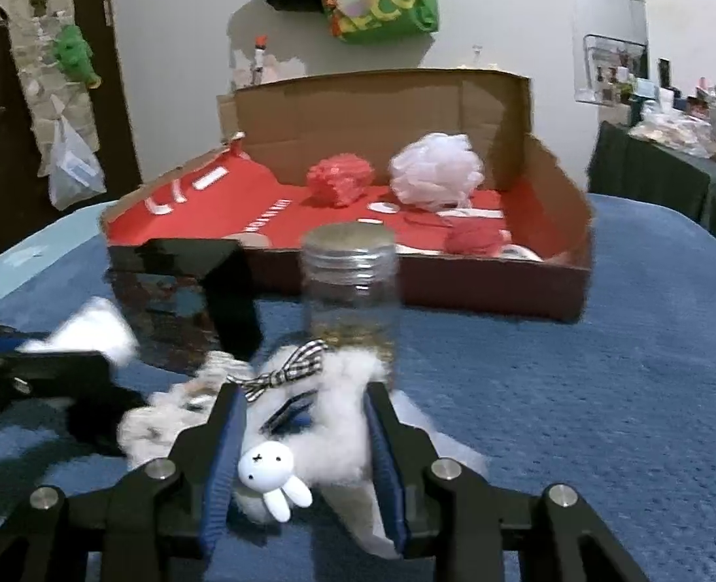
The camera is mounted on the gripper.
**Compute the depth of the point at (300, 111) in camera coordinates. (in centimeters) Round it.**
44 centimeters.

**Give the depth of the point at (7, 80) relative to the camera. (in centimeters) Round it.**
79 centimeters.

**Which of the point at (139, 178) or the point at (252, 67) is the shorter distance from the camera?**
The point at (252, 67).

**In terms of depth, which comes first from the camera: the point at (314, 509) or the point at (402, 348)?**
The point at (314, 509).

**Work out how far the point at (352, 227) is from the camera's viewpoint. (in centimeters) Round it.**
17 centimeters.

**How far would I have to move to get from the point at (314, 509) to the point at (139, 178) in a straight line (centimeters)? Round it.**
179 centimeters.

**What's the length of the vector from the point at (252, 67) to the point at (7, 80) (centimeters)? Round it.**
86 centimeters.

